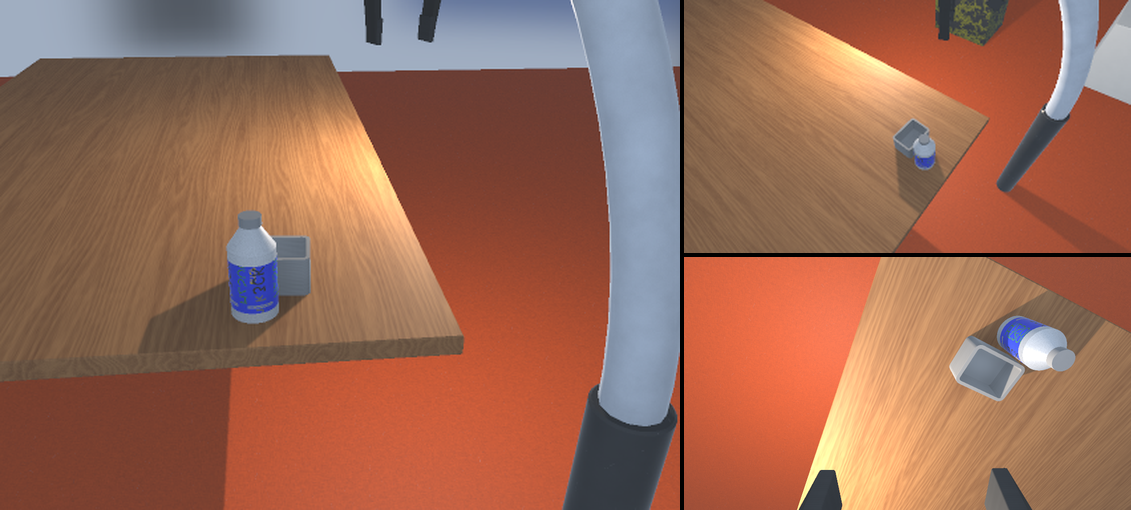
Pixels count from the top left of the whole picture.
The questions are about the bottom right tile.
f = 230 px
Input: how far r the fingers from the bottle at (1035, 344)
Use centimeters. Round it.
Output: 30
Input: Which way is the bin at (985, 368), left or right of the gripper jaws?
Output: right
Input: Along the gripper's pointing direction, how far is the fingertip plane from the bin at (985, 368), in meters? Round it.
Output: 0.34
